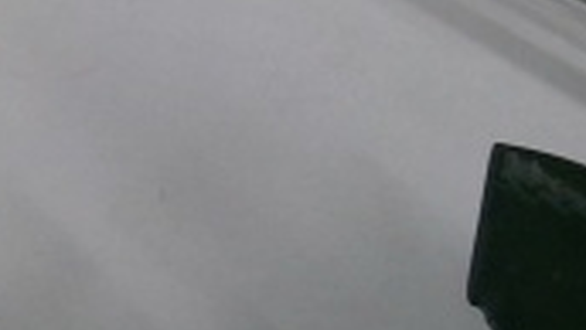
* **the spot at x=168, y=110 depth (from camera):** 16.0 cm
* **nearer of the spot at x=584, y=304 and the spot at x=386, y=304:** the spot at x=584, y=304
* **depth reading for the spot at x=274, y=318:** 13.7 cm
